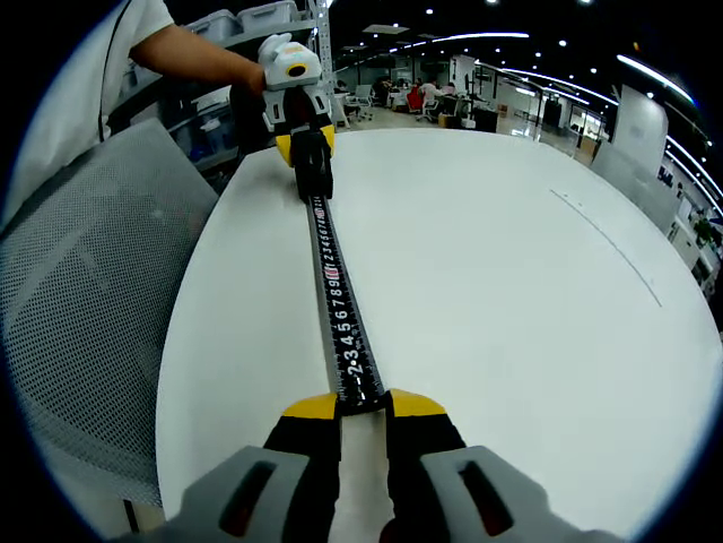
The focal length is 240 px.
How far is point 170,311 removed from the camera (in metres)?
0.198

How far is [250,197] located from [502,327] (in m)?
0.360

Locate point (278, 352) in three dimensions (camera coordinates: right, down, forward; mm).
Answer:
(-60, 50, 150)

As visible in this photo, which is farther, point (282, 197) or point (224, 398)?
point (282, 197)

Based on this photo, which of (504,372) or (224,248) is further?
(224,248)

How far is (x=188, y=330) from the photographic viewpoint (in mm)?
161

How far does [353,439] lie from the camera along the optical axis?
11.1cm

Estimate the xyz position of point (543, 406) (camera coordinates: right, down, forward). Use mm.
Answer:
(118, 84, 108)

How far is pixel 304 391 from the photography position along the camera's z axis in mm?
131

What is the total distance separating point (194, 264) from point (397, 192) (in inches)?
10.33

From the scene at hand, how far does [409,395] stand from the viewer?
0.322 ft

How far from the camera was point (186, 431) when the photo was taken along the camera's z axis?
4.09 inches

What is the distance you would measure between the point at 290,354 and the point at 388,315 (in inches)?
2.87

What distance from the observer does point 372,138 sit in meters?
0.507

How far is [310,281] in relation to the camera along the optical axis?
0.637 feet

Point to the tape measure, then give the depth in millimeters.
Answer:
(312, 170), 256 millimeters

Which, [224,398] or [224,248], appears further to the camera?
[224,248]

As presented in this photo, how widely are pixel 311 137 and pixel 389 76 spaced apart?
6.366 meters
